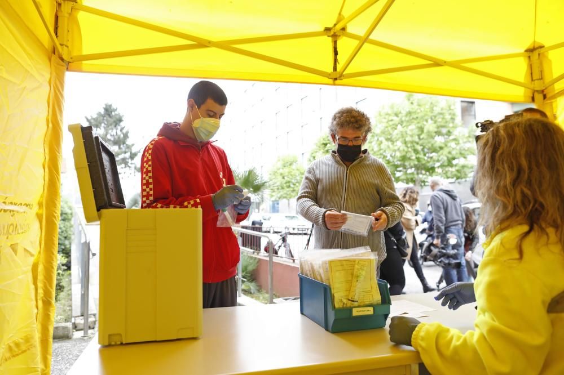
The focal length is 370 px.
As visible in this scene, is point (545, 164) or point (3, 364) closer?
point (545, 164)

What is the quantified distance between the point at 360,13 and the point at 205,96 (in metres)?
1.34

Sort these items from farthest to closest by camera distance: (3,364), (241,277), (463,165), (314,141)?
(314,141), (463,165), (241,277), (3,364)

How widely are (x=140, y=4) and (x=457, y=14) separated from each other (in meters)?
2.18

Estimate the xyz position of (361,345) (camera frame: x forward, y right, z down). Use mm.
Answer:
(1152, 248, 492)

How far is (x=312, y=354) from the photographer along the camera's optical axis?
1074mm

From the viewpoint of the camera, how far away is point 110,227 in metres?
1.17

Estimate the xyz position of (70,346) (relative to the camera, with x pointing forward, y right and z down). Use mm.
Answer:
(4141, -2364, 1779)

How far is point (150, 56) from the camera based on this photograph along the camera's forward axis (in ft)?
8.32

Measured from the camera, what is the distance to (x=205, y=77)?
2.73m

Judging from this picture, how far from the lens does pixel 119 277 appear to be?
3.83ft

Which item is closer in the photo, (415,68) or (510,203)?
(510,203)

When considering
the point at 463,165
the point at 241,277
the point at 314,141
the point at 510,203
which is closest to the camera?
the point at 510,203

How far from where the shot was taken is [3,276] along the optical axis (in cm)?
165

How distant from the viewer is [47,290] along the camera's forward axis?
2.08 metres

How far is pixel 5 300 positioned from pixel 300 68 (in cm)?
223

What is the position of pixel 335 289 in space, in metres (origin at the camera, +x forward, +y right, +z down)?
(1.26, 0.18, 0.35)

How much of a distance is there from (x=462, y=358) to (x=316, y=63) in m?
2.44

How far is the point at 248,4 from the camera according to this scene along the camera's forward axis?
2.43 meters

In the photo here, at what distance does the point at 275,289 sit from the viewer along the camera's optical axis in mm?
6855

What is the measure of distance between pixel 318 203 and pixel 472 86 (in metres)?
1.94

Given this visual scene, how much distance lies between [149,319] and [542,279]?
1.11m

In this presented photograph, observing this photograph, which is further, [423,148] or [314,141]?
[314,141]
